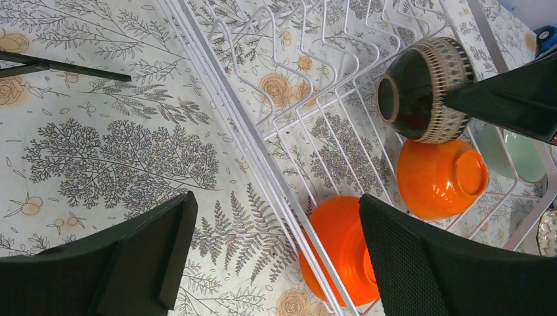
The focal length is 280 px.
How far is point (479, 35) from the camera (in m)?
0.494
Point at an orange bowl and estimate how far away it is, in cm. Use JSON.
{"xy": [441, 170], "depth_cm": 31.7}
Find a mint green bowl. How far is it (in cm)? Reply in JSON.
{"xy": [531, 170], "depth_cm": 41.2}
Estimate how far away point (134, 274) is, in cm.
8.8
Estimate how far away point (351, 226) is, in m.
0.260
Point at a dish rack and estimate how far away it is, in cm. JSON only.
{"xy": [401, 22], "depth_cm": 41.8}
